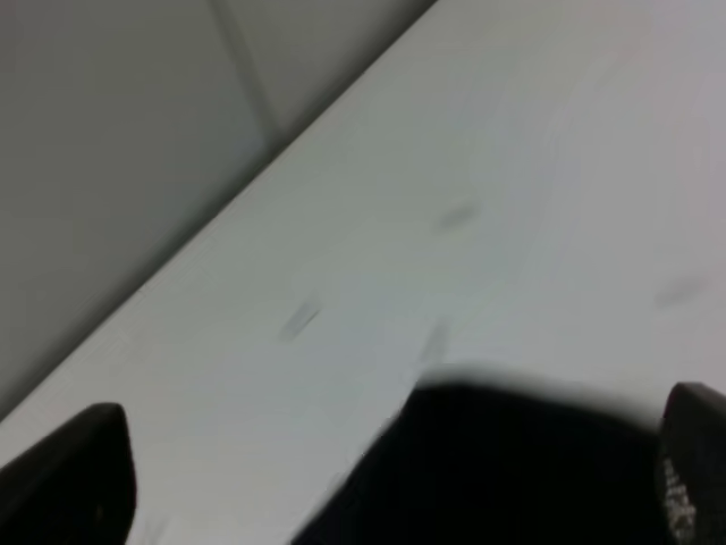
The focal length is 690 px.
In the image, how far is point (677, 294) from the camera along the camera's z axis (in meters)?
0.359

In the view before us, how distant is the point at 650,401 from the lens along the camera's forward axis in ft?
1.080

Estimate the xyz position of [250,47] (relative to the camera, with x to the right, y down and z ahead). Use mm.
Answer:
(-73, -144, 449)

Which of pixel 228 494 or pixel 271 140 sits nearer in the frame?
pixel 228 494

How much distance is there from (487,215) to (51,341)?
0.901 feet

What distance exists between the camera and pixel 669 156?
408 mm

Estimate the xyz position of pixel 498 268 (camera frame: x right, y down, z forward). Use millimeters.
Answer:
(76, 0, 386)

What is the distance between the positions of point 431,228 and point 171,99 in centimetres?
17.3

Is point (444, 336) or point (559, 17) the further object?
point (559, 17)

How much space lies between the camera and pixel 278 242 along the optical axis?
434mm

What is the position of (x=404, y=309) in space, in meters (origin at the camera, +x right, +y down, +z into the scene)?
(0.023, 0.023, 0.386)

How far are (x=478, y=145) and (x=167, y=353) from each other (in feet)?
0.757

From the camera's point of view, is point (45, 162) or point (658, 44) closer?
point (45, 162)

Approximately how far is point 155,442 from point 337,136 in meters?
0.228

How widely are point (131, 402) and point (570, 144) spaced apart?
11.94 inches

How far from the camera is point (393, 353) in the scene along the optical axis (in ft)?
1.225

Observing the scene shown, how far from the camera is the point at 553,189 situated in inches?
16.16

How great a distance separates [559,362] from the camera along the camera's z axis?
1.152 feet

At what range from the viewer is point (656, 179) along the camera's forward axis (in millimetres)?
401

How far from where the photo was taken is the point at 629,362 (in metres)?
0.343
